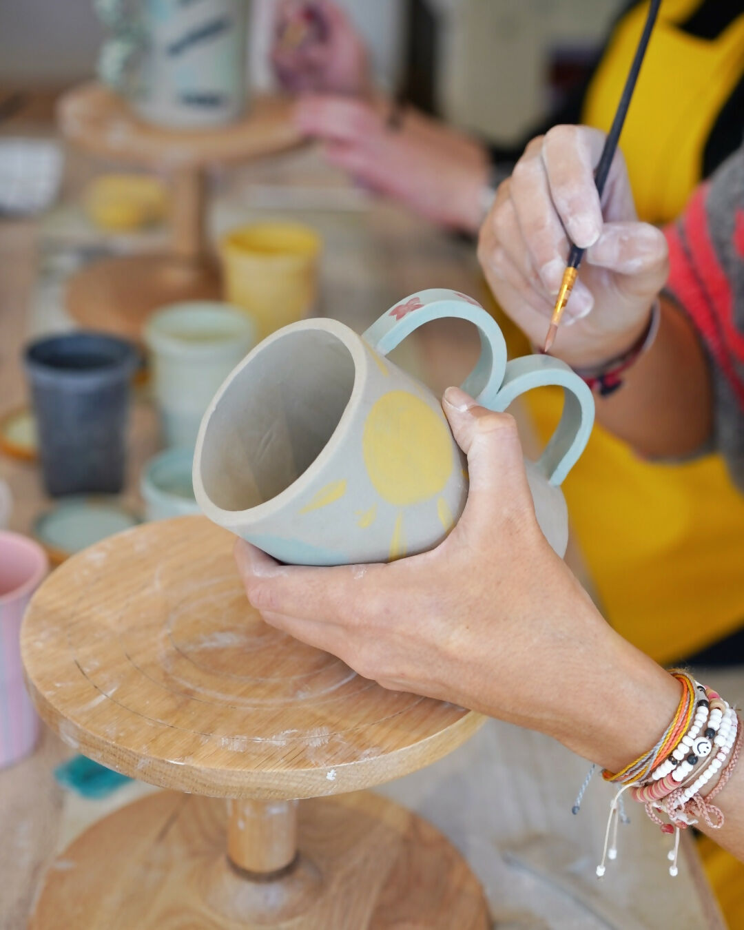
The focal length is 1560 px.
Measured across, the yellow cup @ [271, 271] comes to 6.2 centimetres.
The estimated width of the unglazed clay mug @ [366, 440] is 8.4 centimetres.
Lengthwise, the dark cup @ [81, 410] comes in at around 7.9 centimetres.
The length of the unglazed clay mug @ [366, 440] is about 14.3 centimetres.
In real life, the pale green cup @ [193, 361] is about 7.6 centimetres long.
